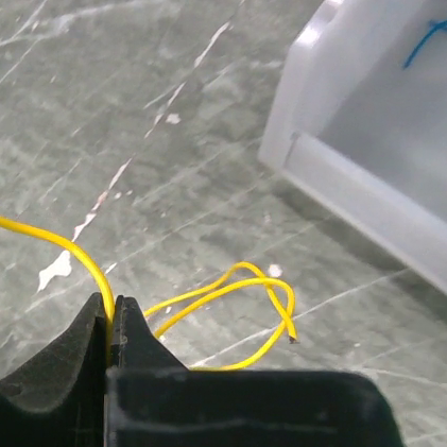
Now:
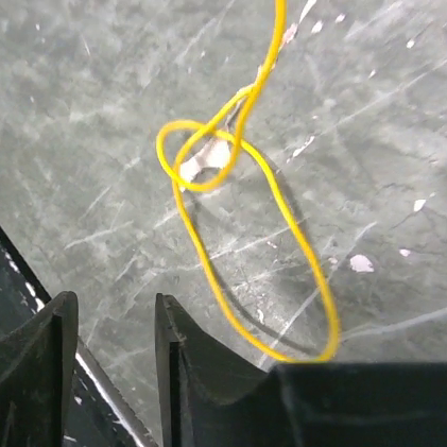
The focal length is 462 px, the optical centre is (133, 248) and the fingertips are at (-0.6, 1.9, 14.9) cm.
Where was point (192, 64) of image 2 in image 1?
[49, 204]
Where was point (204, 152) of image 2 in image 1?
[56, 263]
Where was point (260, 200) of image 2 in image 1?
[86, 298]
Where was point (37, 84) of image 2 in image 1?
out of view
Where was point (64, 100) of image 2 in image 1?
out of view
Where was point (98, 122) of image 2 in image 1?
out of view
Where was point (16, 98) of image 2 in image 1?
out of view
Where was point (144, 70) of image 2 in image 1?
[19, 203]
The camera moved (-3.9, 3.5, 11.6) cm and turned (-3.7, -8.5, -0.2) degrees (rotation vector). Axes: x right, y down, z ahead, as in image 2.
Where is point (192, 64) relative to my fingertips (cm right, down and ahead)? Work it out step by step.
In image 1: (49, 204)
Lens distortion: small
Corrected for the turn = (49, 204) rotated by (3.7, 8.5, 0.2) degrees = (118, 174)
Disparity in y = 174 − 64 = 110 px
Pixels from centre = 174 − 248 = -74 px
Depth = (focal length × move down − pixels from centre × move ahead) / disparity = (462 × 3.5 − (-74) × 11.6) / 110 = (1617 − (-858.4)) / 110 = 2475.4 / 110 = 22.5 cm
Right of the camera = (x − centre x) × depth / focal length = (192 − 133) × 22.5 / 462 = 2.9 cm
Down from the camera = (y − centre y) × depth / focal length = (64 − 248) × 22.5 / 462 = -9.0 cm
From the fingertips = (right, down, depth) − fingertips = (2.9, -9.0, 22.5) − (-0.6, 1.9, 14.9) = (3.5, -10.9, 7.6) cm
Between the fingers? no
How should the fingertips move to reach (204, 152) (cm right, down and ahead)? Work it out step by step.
In image 1: (56, 263)
Lens distortion: small
Corrected for the turn = (56, 263) rotated by (3.7, 8.5, 0.2) degrees = (125, 233)
Disparity in y = 233 − 152 = 81 px
Pixels from centre = 233 − 248 = -15 px
Depth = (focal length × move down − pixels from centre × move ahead) / disparity = (462 × 3.5 − (-15) × 11.6) / 81 = (1617 − (-174)) / 81 = 1791 / 81 = 22.1 cm
Right of the camera = (x − centre x) × depth / focal length = (204 − 133) × 22.1 / 462 = 3.4 cm
Down from the camera = (y − centre y) × depth / focal length = (152 − 248) × 22.1 / 462 = -4.6 cm
From the fingertips = (right, down, depth) − fingertips = (3.4, -4.6, 22.1) − (-0.6, 1.9, 14.9) = (4.0, -6.5, 7.2) cm
Between the fingers? no
